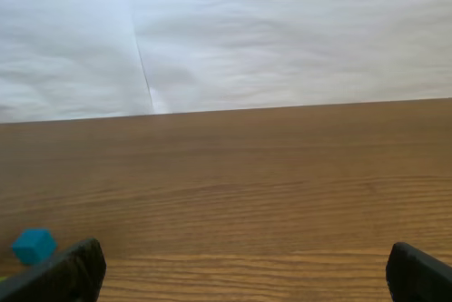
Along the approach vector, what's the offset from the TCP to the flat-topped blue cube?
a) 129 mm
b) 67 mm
a) 129 mm
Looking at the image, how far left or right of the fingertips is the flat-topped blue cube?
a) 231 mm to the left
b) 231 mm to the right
a) 231 mm to the left
